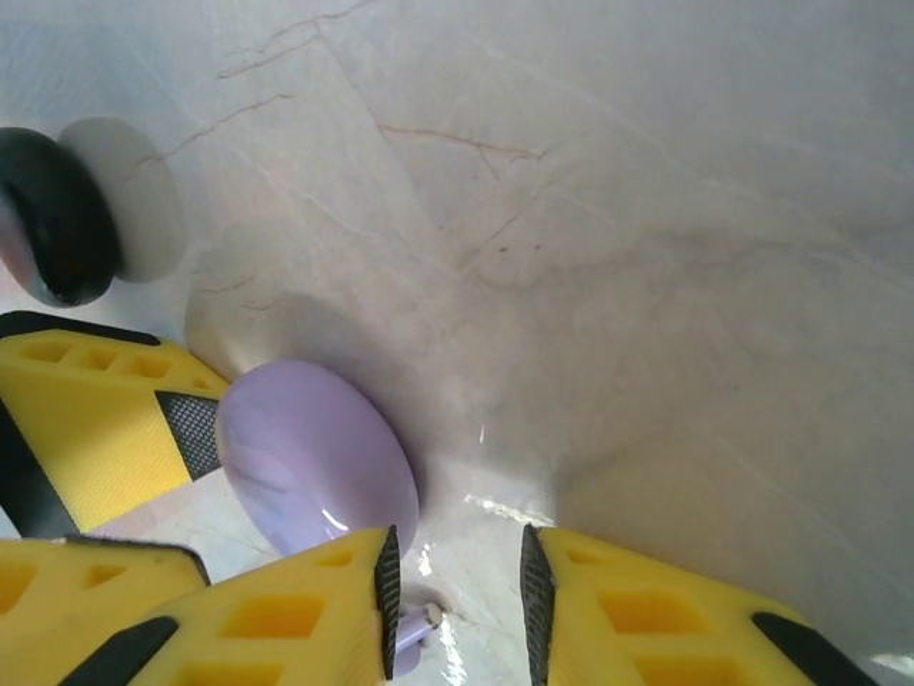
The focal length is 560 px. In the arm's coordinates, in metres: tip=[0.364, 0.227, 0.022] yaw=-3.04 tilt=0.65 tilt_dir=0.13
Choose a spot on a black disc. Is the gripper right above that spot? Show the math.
Black disc: at (54, 215)
Going straight down, the gripper lands at: (498, 515)
Offset right in the picture ≈ -0.127 m
Offset up in the picture ≈ 0.040 m
Picture right, in the arm's axes = (cos(yaw), sin(yaw)) = (cos(-3.04), sin(-3.04)) = (-0.995, -0.101)
Picture up, in the arm's axes = (-sin(yaw), cos(yaw)) = (0.101, -0.995)
Move = offset right · picture right + offset up · picture up = -0.127 · (-0.995, -0.101) + 0.040 · (0.101, -0.995) = (0.130, -0.027) m
New position = tip + move = (0.364, 0.227) + (0.130, -0.027) = (0.494, 0.200) m
Distance to move = √(0.130² + (-0.027)²) = 0.133 m
Lined up (within 0.02 m)? 0.133 ≥ 0.02, so no
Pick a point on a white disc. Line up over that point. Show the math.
White disc: at (143, 193)
Going straight down, the gripper lands at: (498, 515)
Offset right in the picture ≈ -0.103 m
Offset up in the picture ≈ 0.046 m
Picture right, in the arm's axes = (cos(yaw), sin(yaw)) = (cos(-3.04), sin(-3.04)) = (-0.995, -0.101)
Picture up, in the arm's axes = (-sin(yaw), cos(yaw)) = (0.101, -0.995)
Move = offset right · picture right + offset up · picture up = -0.103 · (-0.995, -0.101) + 0.046 · (0.101, -0.995) = (0.107, -0.035) m
New position = tip + move = (0.364, 0.227) + (0.107, -0.035) = (0.471, 0.192) m
Distance to move = √(0.107² + (-0.035)²) = 0.113 m
Lined up before moving (within 0.02 m)? 0.113 ≥ 0.02, so no
